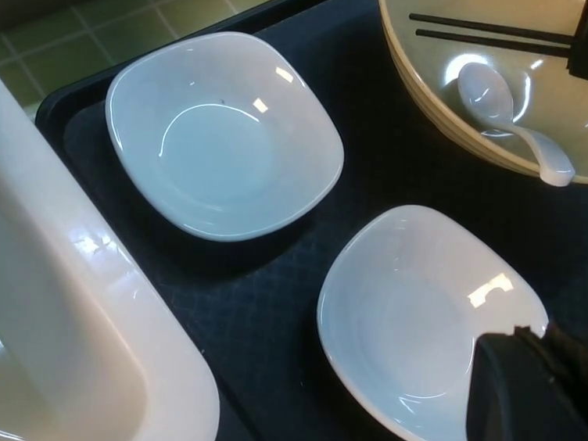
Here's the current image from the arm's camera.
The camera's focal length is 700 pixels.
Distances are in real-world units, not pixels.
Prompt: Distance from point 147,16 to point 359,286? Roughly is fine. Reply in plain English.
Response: Straight-line distance, point 359,286 to point 147,16: 222 millimeters.

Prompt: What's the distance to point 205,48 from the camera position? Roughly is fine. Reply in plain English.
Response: The distance from the camera to point 205,48 is 416 millimeters.

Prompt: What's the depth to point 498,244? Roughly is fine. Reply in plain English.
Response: Relative to the camera, point 498,244 sits at a depth of 457 millimeters.

